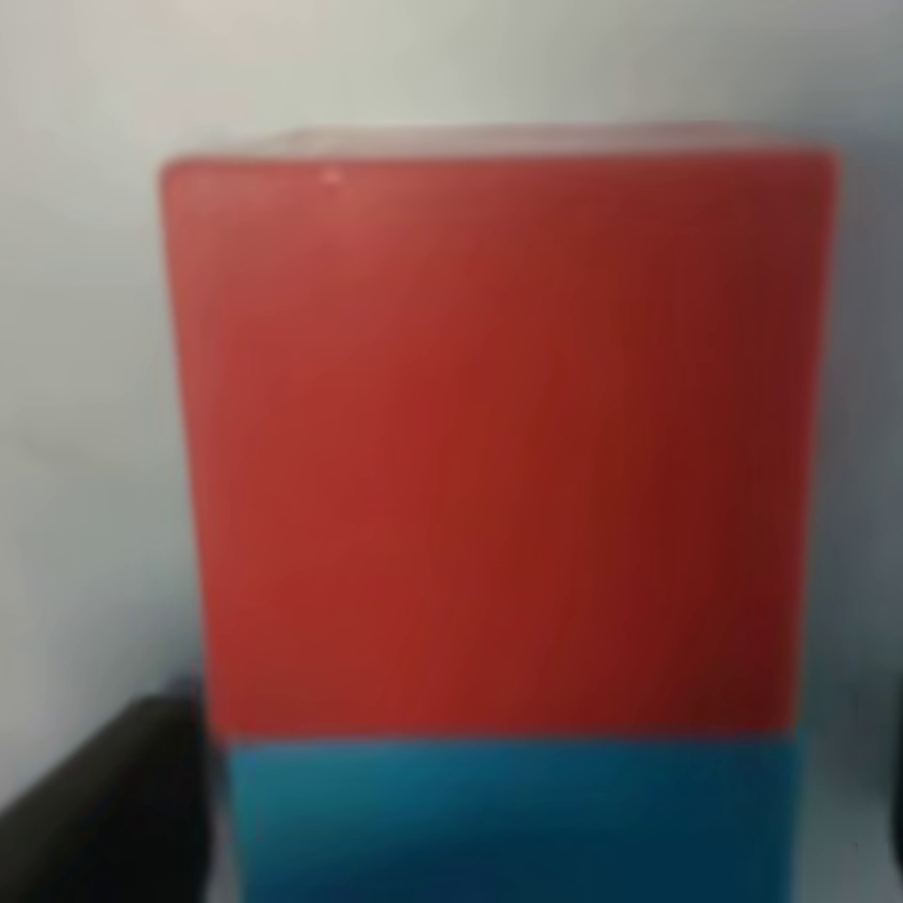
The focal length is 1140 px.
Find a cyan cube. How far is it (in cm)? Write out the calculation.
Pixel: (506, 819)
Edge pixels: (234, 819), (792, 819)
Span in pixels = 792 − 234 = 558 px
Physical span ≈ 4.5 cm
Distance from the camera = focal length × physical span ÷ span in pixels = 1140 × 4.5 ÷ 558 = 9.2 cm
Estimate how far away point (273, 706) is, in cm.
9.0
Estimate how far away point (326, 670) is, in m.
0.088
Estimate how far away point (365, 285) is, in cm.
7.7
